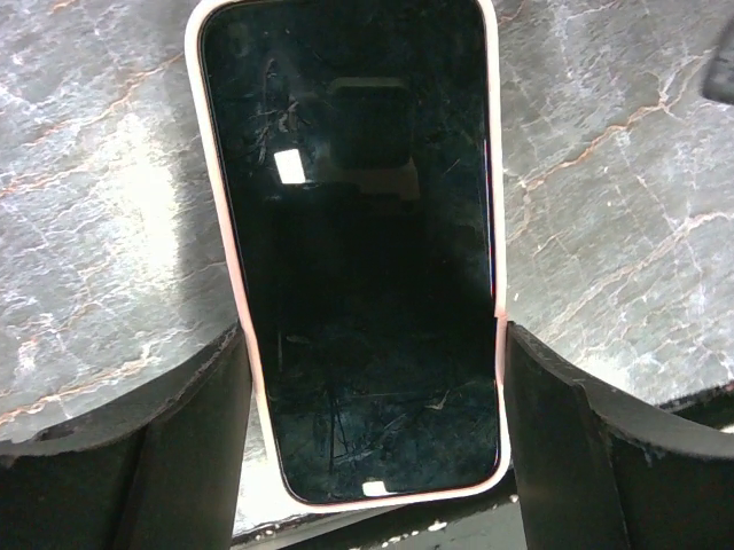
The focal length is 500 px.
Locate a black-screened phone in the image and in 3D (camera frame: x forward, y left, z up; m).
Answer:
(352, 241), at (0.134, 0.004, 0.009)

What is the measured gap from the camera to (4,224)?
0.436ft

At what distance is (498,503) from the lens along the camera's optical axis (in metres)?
0.193

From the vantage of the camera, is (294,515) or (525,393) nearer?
(525,393)

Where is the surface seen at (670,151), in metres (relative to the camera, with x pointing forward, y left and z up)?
(0.160, -0.101, 0.041)

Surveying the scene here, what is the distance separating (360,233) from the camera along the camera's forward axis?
134 mm

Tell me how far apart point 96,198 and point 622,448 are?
135 millimetres

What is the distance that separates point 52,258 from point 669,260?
19.7 cm

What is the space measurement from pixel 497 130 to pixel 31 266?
13.0cm

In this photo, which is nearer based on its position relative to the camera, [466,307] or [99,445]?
[99,445]

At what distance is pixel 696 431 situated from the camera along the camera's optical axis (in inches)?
2.87

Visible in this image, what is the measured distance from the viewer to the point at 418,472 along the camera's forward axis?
0.153 metres

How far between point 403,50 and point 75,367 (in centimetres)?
12.8

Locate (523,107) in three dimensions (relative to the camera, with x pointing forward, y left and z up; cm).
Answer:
(14.7, -4.7, 5.1)

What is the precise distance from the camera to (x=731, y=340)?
0.622ft

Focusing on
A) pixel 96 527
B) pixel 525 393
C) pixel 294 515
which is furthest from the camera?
pixel 294 515

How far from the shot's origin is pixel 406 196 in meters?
0.132

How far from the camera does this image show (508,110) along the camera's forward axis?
0.480 ft

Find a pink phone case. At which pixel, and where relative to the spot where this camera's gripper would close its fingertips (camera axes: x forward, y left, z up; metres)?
(236, 270), offset (-0.015, 0.039, 0.020)
